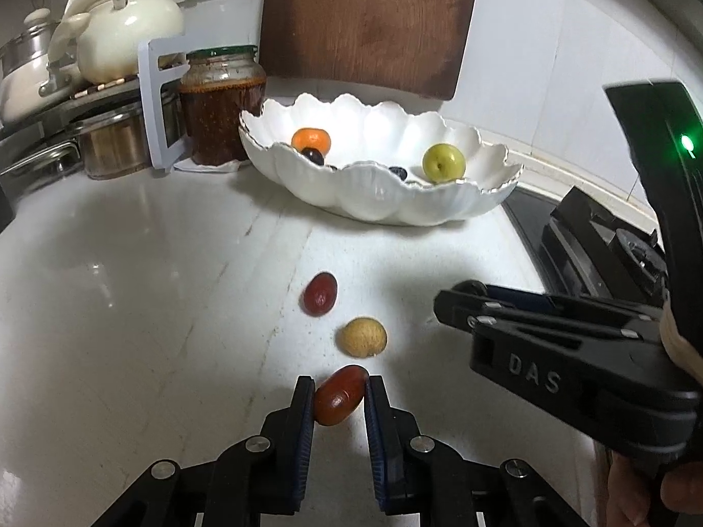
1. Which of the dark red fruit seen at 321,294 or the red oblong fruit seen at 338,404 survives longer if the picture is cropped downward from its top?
the red oblong fruit
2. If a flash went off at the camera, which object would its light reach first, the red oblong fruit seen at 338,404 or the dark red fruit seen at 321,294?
the red oblong fruit
